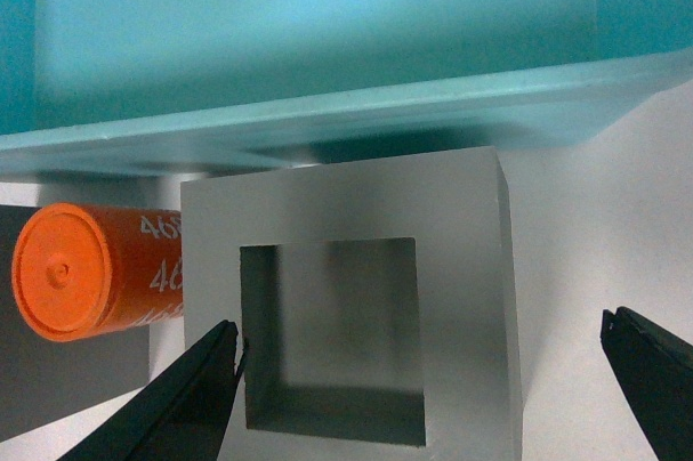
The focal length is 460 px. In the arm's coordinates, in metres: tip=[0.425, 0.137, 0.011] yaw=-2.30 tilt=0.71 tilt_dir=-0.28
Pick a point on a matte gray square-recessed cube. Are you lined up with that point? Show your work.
Matte gray square-recessed cube: pixel (361, 274)
Spot straight below the gripper: (417, 317)
Error right in the image ~ -0.020 m
Error up in the image ~ 0.010 m
Image right, in the arm's axes = (cos(yaw), sin(yaw)) = (cos(-2.30), sin(-2.30)) = (-0.666, -0.746)
Image up, in the arm's axes = (-sin(yaw), cos(yaw)) = (0.746, -0.666)
Move = error right * image right + error up * image up = -0.020 * (-0.666, -0.746) + 0.010 * (0.746, -0.666) = (0.021, 0.008) m
Target = tip + move = (0.425, 0.137) + (0.021, 0.008) = (0.446, 0.145) m
Distance to move = sqrt(0.021**2 + 0.008**2) = 0.022 m
Lined up (within 0.02 m)? 0.022 >= 0.02, so no
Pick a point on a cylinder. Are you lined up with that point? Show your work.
Cylinder: pixel (97, 268)
Spot straight below the gripper: (417, 317)
Error right in the image ~ -0.108 m
Error up in the image ~ 0.010 m
Image right, in the arm's axes = (cos(yaw), sin(yaw)) = (cos(-2.30), sin(-2.30)) = (-0.666, -0.746)
Image up, in the arm's axes = (-sin(yaw), cos(yaw)) = (0.746, -0.666)
Move = error right * image right + error up * image up = -0.108 * (-0.666, -0.746) + 0.010 * (0.746, -0.666) = (0.079, 0.074) m
Target = tip + move = (0.425, 0.137) + (0.079, 0.074) = (0.504, 0.211) m
Distance to move = sqrt(0.079**2 + 0.074**2) = 0.108 m
Lined up (within 0.02 m)? 0.108 >= 0.02, so no
